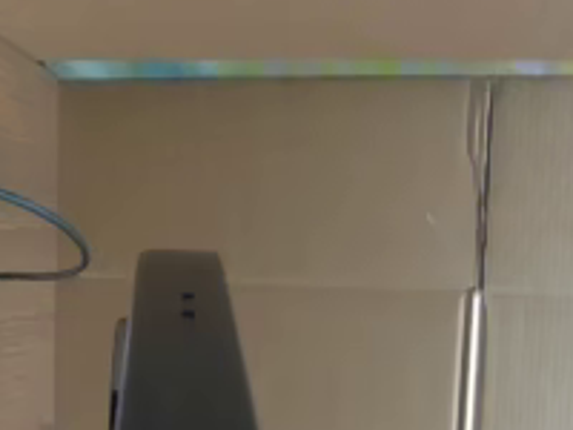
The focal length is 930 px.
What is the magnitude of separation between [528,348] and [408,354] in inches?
4.57

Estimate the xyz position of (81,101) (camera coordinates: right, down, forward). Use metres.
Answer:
(-0.224, -0.122, 1.012)

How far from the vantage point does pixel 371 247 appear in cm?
98.7

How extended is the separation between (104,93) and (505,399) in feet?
1.722

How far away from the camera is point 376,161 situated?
3.247ft

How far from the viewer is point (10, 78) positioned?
2.790 feet

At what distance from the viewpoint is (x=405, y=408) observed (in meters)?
0.977

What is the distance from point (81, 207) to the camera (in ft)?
3.303

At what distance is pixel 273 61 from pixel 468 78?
0.632 ft

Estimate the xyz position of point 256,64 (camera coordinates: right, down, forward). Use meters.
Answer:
(-0.035, -0.152, 0.993)

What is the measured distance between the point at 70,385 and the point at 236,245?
0.784 feet

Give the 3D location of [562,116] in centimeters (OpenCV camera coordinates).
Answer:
(26.2, -9.2, 98.0)

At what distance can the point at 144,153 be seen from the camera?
3.299 ft

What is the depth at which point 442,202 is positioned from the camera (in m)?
0.984

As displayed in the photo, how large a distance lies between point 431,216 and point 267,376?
23.3cm

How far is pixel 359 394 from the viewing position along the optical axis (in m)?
0.980

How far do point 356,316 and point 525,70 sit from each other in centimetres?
29.0

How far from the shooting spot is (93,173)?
100.7cm
